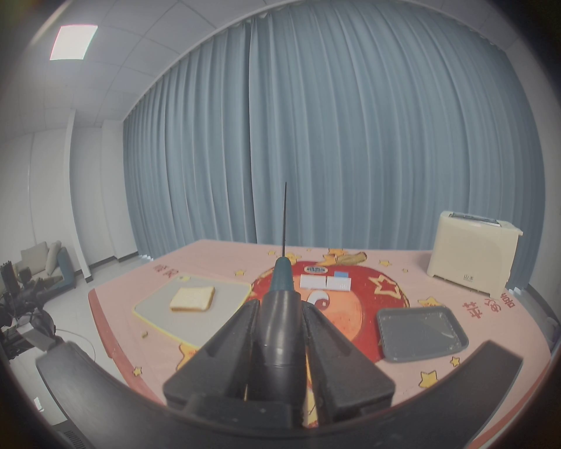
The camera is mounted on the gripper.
The segment joining point (203, 149) and the bread located at (192, 297) has a length of 1.39 metres.
The segment joining point (186, 108) and point (306, 130) has a length of 1.34 metres.
The segment joining point (172, 324) and point (263, 236) has a length of 0.95 metres.
The segment joining point (323, 87) and point (365, 328) has a length of 1.27 metres.
From the look of it, the bread located at (192, 297) is 0.29 metres from the camera.
